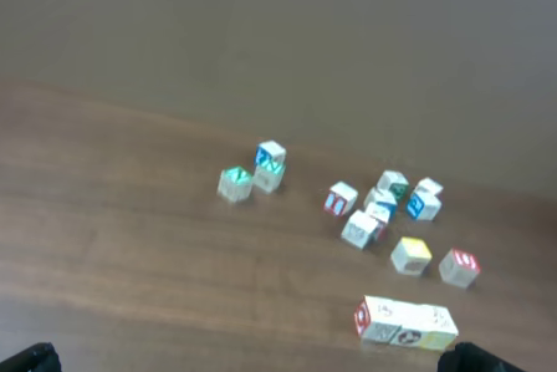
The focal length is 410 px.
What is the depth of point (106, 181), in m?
0.467
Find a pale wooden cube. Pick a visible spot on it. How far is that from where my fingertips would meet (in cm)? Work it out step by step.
Where the fingertips would meet: at (252, 365), depth ≈ 9.5 cm
Pale wooden cube: at (459, 266), depth ≈ 46.5 cm
Ahead = object depth − fingertip depth = 46.5 − 9.5 = 37.0 cm
Right of the fingertips ≈ 23.6 cm
Down from the fingertips ≈ 1.8 cm
Distance = √(ahead² + right² + down²) = √(37.0² + 23.6² + 1.8²) = 43.9 cm
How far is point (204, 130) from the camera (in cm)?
62.2
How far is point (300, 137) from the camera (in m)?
0.660
